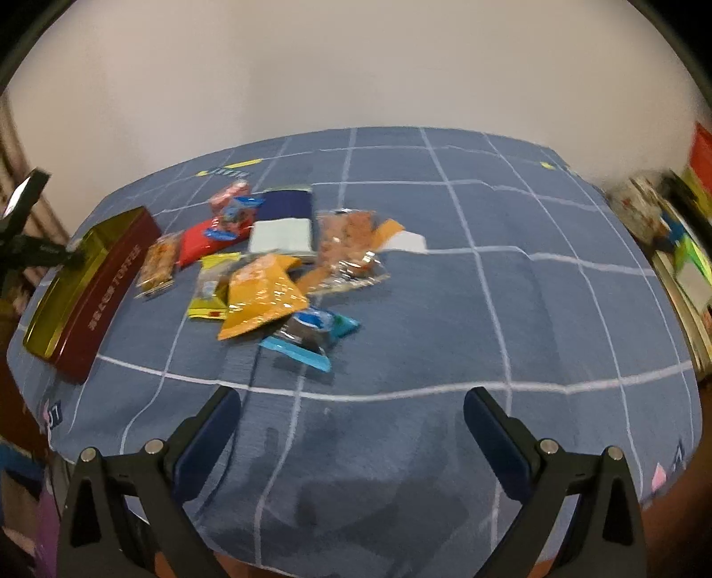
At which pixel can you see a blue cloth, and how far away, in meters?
(556,311), 0.170 meters

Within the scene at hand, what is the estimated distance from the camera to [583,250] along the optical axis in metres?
0.21

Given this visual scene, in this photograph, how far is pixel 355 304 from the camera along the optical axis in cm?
19.4

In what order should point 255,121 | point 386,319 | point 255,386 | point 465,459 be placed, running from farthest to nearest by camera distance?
1. point 255,121
2. point 386,319
3. point 255,386
4. point 465,459

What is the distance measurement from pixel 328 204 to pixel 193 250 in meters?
0.15

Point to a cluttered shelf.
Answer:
(681, 248)

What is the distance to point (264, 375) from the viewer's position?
167 millimetres

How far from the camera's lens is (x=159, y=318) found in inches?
8.24

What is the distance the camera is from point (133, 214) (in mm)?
275

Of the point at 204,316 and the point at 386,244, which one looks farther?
the point at 386,244

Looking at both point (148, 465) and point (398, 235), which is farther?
point (398, 235)

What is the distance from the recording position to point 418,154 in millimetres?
347

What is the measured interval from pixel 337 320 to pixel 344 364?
0.03 metres

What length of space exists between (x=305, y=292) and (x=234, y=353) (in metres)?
0.07

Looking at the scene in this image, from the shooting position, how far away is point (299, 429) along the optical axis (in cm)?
14.4

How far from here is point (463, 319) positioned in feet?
0.58

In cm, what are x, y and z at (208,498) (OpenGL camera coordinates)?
(-8.5, -11.4, -11.6)

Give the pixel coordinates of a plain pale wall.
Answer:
[356, 66]

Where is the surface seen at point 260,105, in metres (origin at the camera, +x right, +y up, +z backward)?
(-0.177, 0.396, -0.406)

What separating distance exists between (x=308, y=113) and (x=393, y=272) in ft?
1.38
